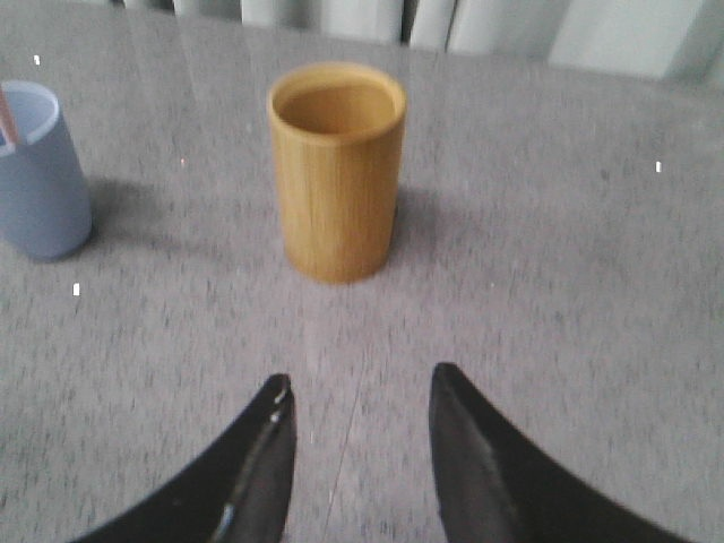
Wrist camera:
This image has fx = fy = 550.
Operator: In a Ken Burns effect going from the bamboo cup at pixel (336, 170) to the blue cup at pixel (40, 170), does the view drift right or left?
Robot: left
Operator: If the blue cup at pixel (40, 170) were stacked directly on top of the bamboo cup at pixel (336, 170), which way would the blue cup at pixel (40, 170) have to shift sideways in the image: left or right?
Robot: right
